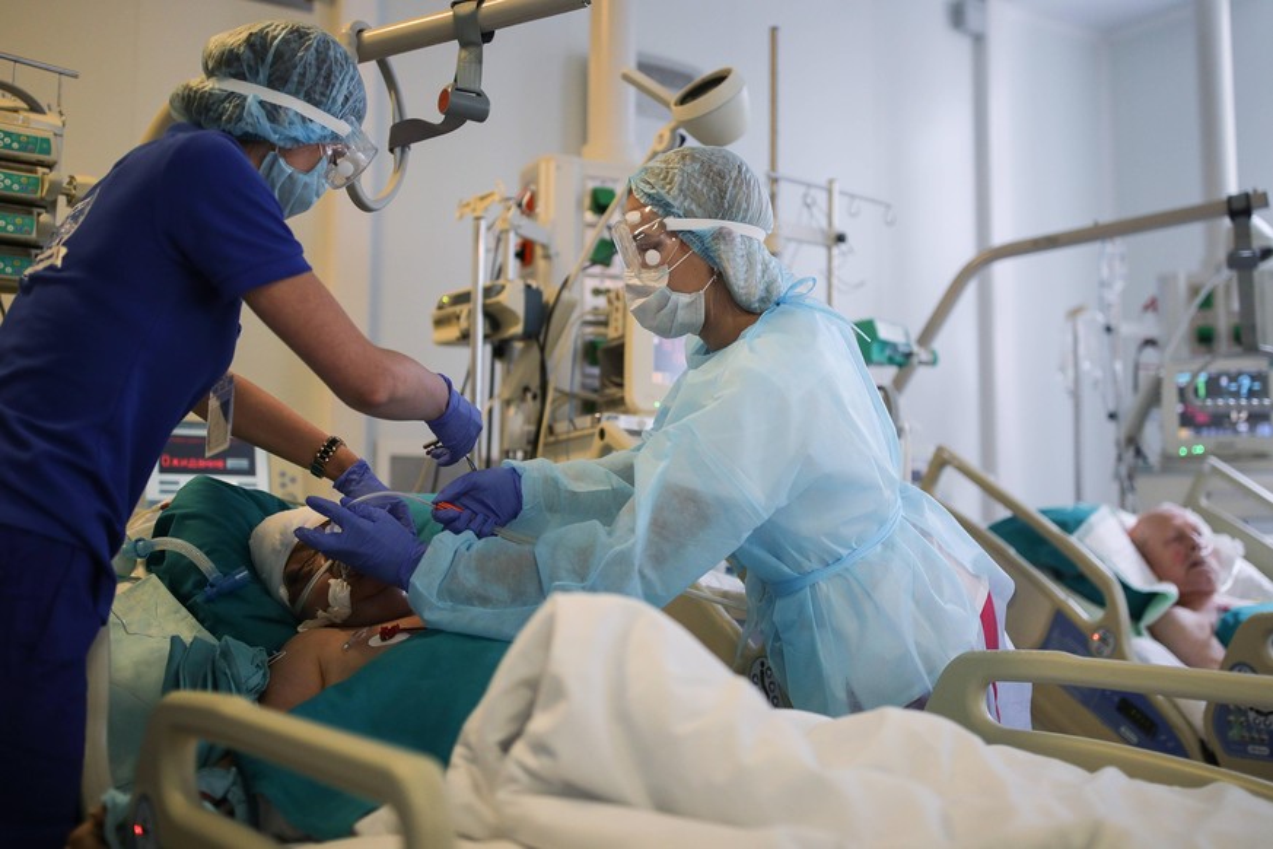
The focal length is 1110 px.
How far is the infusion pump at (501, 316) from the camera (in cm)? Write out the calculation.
Edge pixels: (431, 315), (546, 310)
True span ≈ 40.1 cm
Span in the image = √((546 - 431)² + (315 - 310)²) = 115 px
Distance from the camera = focal length × true span / span in the image = 1110 × 40.1 / 115 = 387.1 cm
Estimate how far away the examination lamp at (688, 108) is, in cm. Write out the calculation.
Edge pixels: (623, 80), (744, 80)
True span ≈ 31.0 cm
Span in the image = 744 - 623 = 121 px
Distance from the camera = focal length × true span / span in the image = 1110 × 31.0 / 121 = 284.4 cm
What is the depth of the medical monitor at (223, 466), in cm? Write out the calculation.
Edge pixels: (146, 486), (268, 471)
True span ≈ 35.8 cm
Span in the image = √((268 - 146)² + (486 - 471)²) = 123 px
Distance from the camera = focal length × true span / span in the image = 1110 × 35.8 / 123 = 323.1 cm
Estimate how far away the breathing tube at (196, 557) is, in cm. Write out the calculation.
Edge pixels: (119, 550), (247, 583)
True span ≈ 21.6 cm
Span in the image = √((247 - 119)² + (583 - 550)²) = 132 px
Distance from the camera = focal length × true span / span in the image = 1110 × 21.6 / 132 = 181.6 cm
